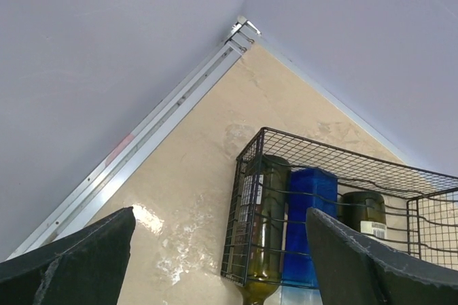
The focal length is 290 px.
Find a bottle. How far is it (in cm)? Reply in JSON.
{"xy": [363, 207], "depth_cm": 48.0}
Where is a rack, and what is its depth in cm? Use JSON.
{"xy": [433, 200], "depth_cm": 61.5}
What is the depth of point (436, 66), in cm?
47.1
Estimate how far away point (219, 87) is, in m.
0.556
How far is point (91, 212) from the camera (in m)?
0.443
